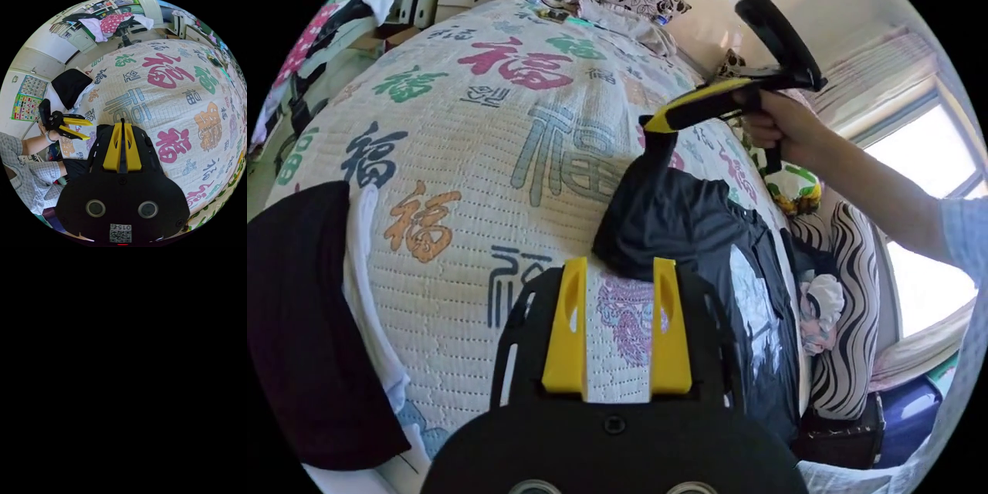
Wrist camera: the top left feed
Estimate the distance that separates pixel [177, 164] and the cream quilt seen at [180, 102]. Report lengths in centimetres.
about 20.1 centimetres
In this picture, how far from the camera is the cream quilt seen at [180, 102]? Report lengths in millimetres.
about 177 millimetres
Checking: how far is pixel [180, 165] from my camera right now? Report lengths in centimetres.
about 17.6 centimetres
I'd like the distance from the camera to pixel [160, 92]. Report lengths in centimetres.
about 20.1 centimetres
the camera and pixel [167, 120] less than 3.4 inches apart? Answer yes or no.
no
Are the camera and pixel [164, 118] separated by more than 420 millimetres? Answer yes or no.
no
